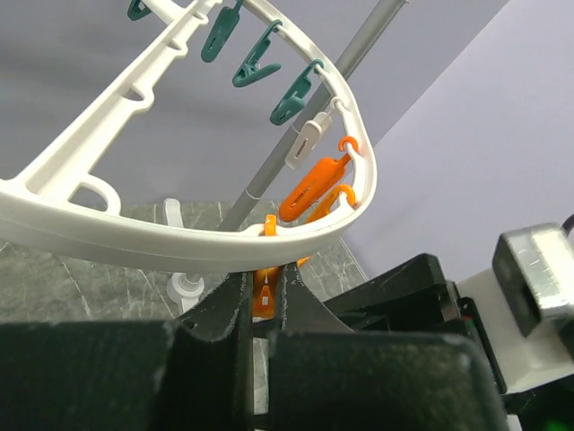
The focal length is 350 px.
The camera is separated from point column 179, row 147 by 24.2 inches.
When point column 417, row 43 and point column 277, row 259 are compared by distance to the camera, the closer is point column 277, row 259.
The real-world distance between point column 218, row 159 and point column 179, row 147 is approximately 3.6 inches.
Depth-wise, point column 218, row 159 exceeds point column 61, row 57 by 11.0 inches.
